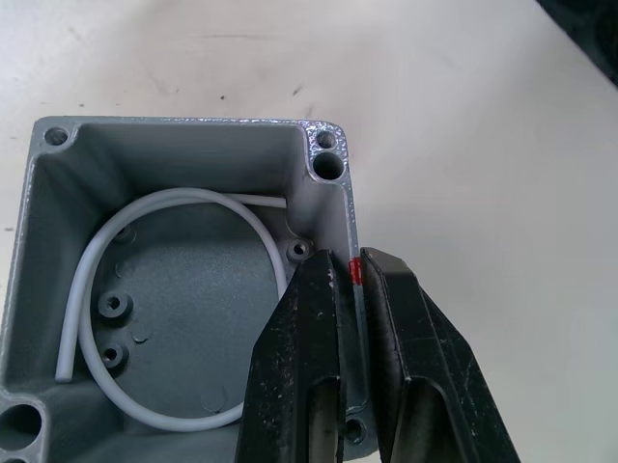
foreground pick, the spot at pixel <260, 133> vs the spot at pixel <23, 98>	the spot at pixel <260, 133>
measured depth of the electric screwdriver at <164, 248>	not in frame
